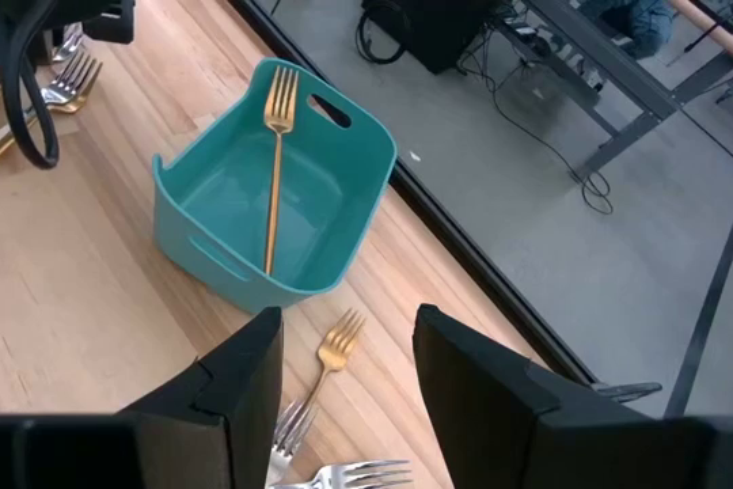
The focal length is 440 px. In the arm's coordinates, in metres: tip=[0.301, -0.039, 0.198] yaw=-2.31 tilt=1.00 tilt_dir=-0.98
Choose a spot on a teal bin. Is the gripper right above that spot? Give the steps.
Teal bin: at (337, 158)
Spot straight below the gripper: (207, 458)
Error right in the picture: about 0.084 m
Error up in the picture: about 0.271 m
Picture right, in the arm's axes = (cos(yaw), sin(yaw)) = (cos(-2.31), sin(-2.31)) = (-0.674, -0.739)
Picture up, in the arm's axes = (-sin(yaw), cos(yaw)) = (0.739, -0.674)
Move = error right * picture right + error up * picture up = 0.084 * (-0.674, -0.739) + 0.271 * (0.739, -0.674) = (0.144, -0.245) m
Target = tip + move = (0.301, -0.039) + (0.144, -0.245) = (0.445, -0.284) m
Length of the move = sqrt(0.144^2 + (-0.245)^2) = 0.284 m
Lined up (within 0.02 m)? 0.284 >= 0.02, so no
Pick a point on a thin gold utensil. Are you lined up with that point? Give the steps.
Thin gold utensil: at (280, 107)
Spot straight below the gripper: (207, 458)
Error right in the picture: about 0.016 m
Error up in the picture: about 0.280 m
Picture right, in the arm's axes = (cos(yaw), sin(yaw)) = (cos(-2.31), sin(-2.31)) = (-0.674, -0.739)
Picture up, in the arm's axes = (-sin(yaw), cos(yaw)) = (0.739, -0.674)
Move = error right * picture right + error up * picture up = 0.016 * (-0.674, -0.739) + 0.280 * (0.739, -0.674) = (0.196, -0.201) m
Target = tip + move = (0.301, -0.039) + (0.196, -0.201) = (0.497, -0.240) m
Length of the move = sqrt(0.196^2 + (-0.201)^2) = 0.281 m
Lined up (within 0.02 m)? 0.281 >= 0.02, so no
